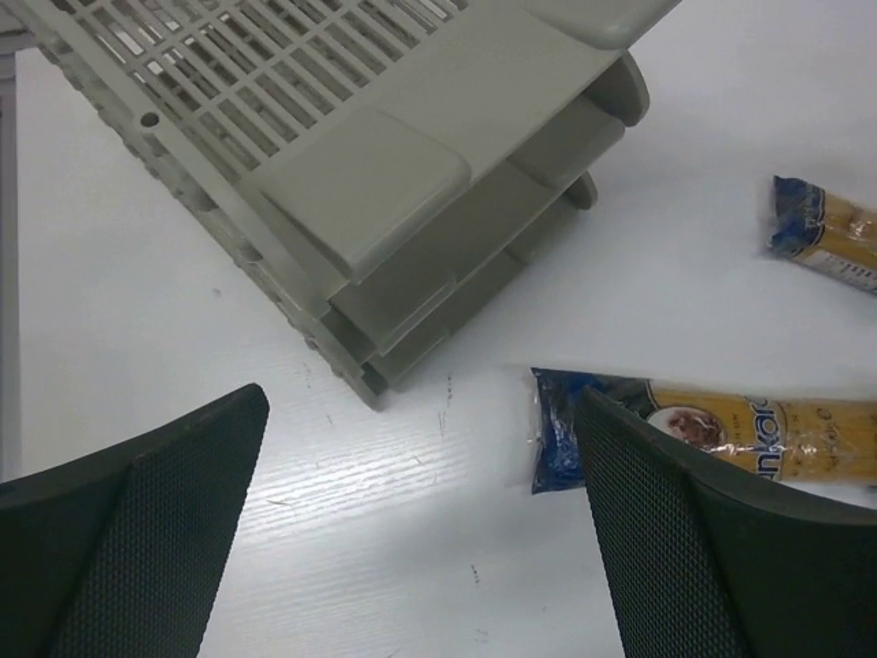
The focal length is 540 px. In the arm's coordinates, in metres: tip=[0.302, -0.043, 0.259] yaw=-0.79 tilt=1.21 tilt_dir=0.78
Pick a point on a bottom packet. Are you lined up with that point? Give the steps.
Bottom packet: pixel (781, 439)
Where the gripper would land if it went straight down: (425, 470)
Error right in the image ~ 0.241 m
Error up in the image ~ 0.019 m
Image right, in the arm's axes = (cos(yaw), sin(yaw)) = (cos(-0.79), sin(-0.79)) = (0.704, -0.710)
Image up, in the arm's axes = (-sin(yaw), cos(yaw)) = (0.710, 0.704)
Move = error right * image right + error up * image up = 0.241 * (0.704, -0.710) + 0.019 * (0.710, 0.704) = (0.183, -0.158) m
New position = tip + move = (0.302, -0.043) + (0.183, -0.158) = (0.485, -0.201) m
Distance to move = sqrt(0.183**2 + (-0.158)**2) = 0.242 m
Lined up (within 0.02 m)? 0.242 >= 0.02, so no
